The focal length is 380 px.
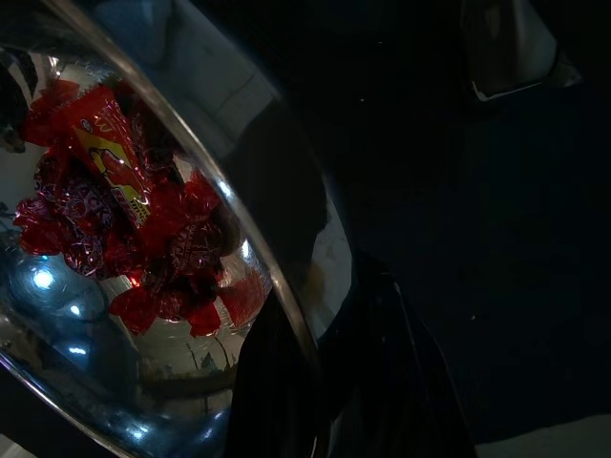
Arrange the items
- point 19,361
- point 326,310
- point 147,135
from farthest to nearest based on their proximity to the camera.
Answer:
point 19,361 → point 147,135 → point 326,310

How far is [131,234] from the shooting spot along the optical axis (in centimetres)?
15.7

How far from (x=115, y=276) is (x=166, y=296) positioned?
1.04 inches

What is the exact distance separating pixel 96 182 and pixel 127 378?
0.098 metres

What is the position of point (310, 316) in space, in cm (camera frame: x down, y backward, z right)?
(1.5, -6.6, 0.1)

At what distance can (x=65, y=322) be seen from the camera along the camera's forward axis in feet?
0.623

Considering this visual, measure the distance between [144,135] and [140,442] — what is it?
0.134 m

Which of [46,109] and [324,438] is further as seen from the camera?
[46,109]

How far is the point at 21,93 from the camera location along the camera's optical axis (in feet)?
0.453

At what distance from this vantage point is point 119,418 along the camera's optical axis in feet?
0.579

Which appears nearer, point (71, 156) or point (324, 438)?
point (324, 438)

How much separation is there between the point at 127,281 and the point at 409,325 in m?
0.142

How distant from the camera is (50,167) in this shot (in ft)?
0.505

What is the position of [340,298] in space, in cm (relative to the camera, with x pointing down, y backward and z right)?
(1.3, -7.2, 0.7)

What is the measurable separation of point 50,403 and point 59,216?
89 millimetres

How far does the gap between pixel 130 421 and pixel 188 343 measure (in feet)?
0.150

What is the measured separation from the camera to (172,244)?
0.501 feet

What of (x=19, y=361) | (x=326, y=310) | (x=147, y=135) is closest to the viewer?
(x=326, y=310)

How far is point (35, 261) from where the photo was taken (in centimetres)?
18.3

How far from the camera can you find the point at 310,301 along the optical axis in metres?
0.067

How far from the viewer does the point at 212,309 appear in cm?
16.6

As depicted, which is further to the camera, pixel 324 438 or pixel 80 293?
pixel 80 293

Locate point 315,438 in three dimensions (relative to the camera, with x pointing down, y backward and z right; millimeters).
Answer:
(39, -71, 2)
